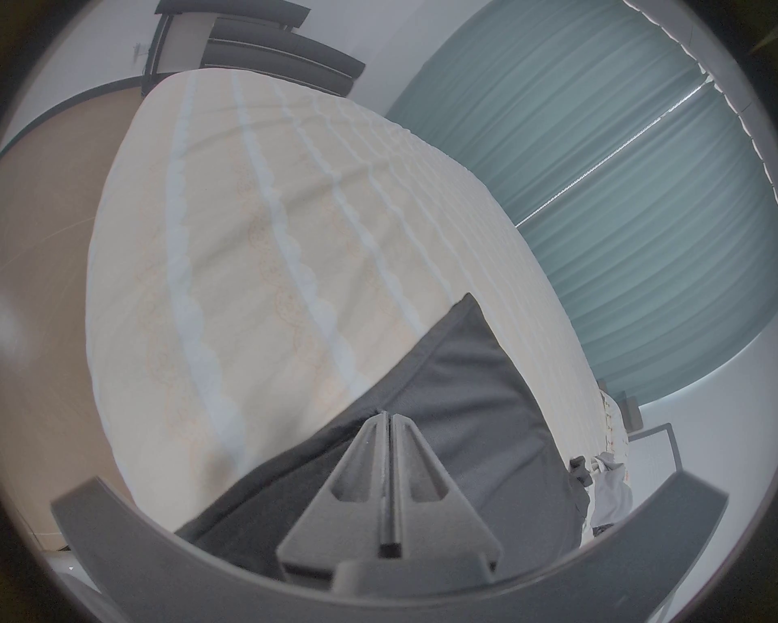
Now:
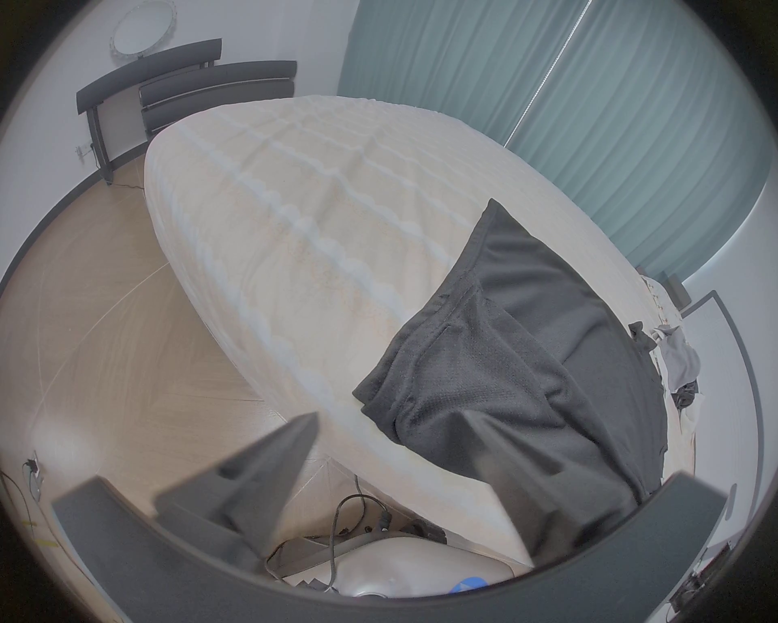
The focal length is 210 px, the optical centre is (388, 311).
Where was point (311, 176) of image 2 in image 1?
[243, 193]
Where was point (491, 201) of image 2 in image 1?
[468, 296]
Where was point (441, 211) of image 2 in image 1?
[389, 294]
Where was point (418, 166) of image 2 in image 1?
[399, 221]
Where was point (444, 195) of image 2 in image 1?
[409, 271]
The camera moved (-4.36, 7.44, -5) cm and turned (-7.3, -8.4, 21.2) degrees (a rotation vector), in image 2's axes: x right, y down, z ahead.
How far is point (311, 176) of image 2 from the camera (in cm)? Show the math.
Same point in image 1: (243, 193)
Lens distortion: too large to triangulate
Depth by eye ≈ 18.9 cm
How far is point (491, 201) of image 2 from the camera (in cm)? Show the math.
Same point in image 1: (468, 296)
Lens distortion: too large to triangulate
Depth by eye ≈ 27.6 cm
